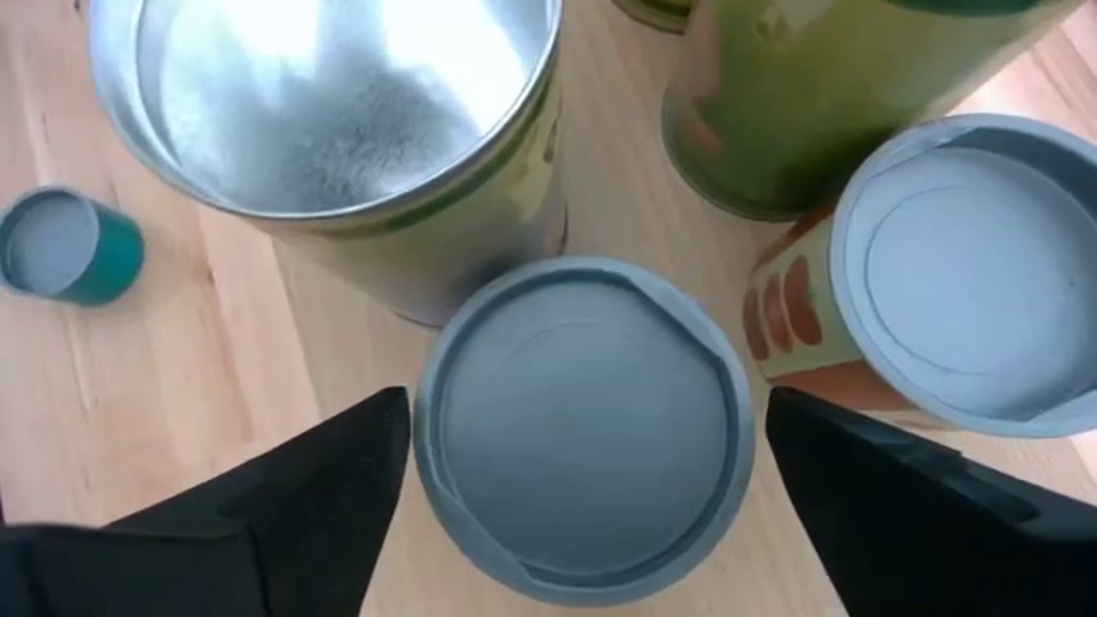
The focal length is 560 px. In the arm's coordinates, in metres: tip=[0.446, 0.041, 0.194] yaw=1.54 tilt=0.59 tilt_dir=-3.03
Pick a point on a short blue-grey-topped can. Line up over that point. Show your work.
Short blue-grey-topped can: pixel (71, 240)
Going straight down, the gripper lands at: (598, 408)
Error right in the image: about -0.294 m
Error up in the image: about 0.101 m
Image right, in the arm's axes = (cos(yaw), sin(yaw)) = (cos(1.54), sin(1.54)) = (0.031, 1.000)
Image up, in the arm's axes = (-sin(yaw), cos(yaw)) = (-1.000, 0.031)
Move = error right * image right + error up * image up = -0.294 * (0.031, 1.000) + 0.101 * (-1.000, 0.031) = (-0.110, -0.291) m
New position = tip + move = (0.446, 0.041) + (-0.110, -0.291) = (0.336, -0.250) m
Distance to move = sqrt((-0.110)^2 + (-0.291)^2) = 0.311 m
Already lined up (within 0.02 m)? 0.311 >= 0.02, so no
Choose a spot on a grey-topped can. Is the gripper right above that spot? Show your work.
Grey-topped can: pixel (348, 119)
Going straight down, the gripper lands at: (598, 408)
Error right in the image: about -0.034 m
Error up in the image: about 0.037 m
Image right, in the arm's axes = (cos(yaw), sin(yaw)) = (cos(1.54), sin(1.54)) = (0.031, 1.000)
Image up, in the arm's axes = (-sin(yaw), cos(yaw)) = (-1.000, 0.031)
Move = error right * image right + error up * image up = -0.034 * (0.031, 1.000) + 0.037 * (-1.000, 0.031) = (-0.038, -0.033) m
New position = tip + move = (0.446, 0.041) + (-0.038, -0.033) = (0.408, 0.008) m
Distance to move = sqrt((-0.038)^2 + (-0.033)^2) = 0.050 m
Lined up (within 0.02 m)? 0.050 >= 0.02, so no
